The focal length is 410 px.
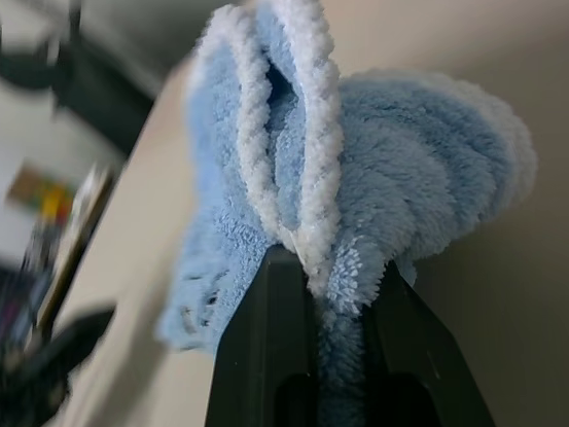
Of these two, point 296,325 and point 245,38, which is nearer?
point 296,325

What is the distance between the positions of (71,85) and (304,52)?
3.071 feet

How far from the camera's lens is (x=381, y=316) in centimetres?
6.4

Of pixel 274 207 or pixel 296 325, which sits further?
pixel 274 207

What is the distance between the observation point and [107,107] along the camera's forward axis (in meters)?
0.87

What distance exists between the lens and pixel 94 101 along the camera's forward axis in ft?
2.83

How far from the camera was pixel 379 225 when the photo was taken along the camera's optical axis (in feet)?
0.24

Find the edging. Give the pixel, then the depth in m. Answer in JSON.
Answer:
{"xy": [310, 144], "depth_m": 0.074}

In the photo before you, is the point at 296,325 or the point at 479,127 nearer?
the point at 296,325

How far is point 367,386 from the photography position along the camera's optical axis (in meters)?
0.06

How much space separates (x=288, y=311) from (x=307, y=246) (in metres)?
0.01

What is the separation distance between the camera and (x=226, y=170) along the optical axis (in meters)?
0.11

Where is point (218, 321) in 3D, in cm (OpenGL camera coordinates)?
(-1.7, -2.8, -10.6)

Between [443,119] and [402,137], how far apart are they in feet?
0.04

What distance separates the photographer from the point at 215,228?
11.8 cm

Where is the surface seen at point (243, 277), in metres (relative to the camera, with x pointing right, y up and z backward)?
(-0.010, -0.016, -0.099)

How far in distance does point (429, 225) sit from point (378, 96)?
0.104 ft

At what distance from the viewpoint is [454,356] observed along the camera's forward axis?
62 millimetres
